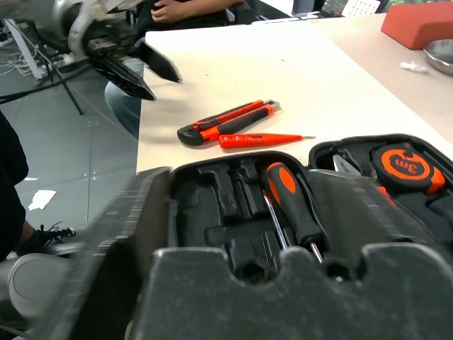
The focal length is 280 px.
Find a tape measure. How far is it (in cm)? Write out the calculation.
Position in the image: (406, 164)
Opposite edges: (378, 148), (429, 192)
Span in pixels = sqrt((429 - 378)^2 + (192 - 148)^2) = 67 px
True span ≈ 6.2 cm
Distance from the camera = focal length * true span / span in pixels = 280 * 6.2 / 67 = 25.9 cm
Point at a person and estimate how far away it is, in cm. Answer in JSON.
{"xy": [183, 10], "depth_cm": 92.7}
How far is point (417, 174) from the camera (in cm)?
26.5
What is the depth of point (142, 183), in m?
0.080
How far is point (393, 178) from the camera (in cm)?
26.2
